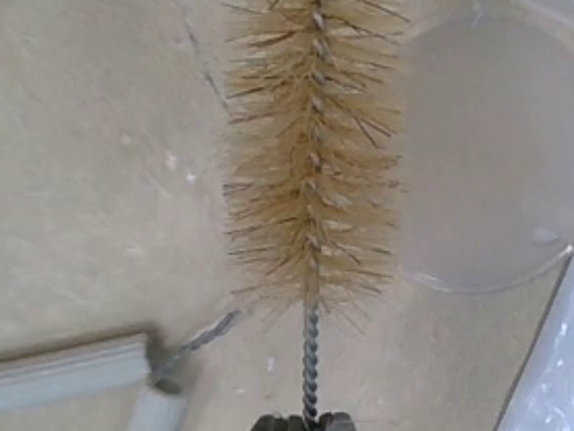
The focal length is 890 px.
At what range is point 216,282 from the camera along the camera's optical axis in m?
0.202

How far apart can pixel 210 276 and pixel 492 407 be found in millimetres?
75

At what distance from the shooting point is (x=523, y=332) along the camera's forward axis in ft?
0.675

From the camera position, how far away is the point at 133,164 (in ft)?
0.646

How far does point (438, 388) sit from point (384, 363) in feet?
0.048

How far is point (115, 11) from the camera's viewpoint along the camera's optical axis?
0.190 metres

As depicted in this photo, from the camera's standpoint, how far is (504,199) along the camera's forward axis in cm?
19.9

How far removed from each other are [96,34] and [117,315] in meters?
0.061

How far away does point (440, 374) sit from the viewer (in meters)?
0.208

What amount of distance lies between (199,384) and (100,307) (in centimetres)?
2.9

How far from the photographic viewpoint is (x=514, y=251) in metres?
0.202

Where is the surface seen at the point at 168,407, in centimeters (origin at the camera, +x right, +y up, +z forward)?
(-2.6, -4.3, 19.9)

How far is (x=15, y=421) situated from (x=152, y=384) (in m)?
0.034

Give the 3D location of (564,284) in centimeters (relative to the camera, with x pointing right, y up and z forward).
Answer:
(6.5, -1.6, 20.3)

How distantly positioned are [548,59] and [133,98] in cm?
9.0

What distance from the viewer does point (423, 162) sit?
0.196 m

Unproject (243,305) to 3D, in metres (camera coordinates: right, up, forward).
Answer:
(-0.010, -0.021, 0.203)

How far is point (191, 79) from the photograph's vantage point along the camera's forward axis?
0.193m
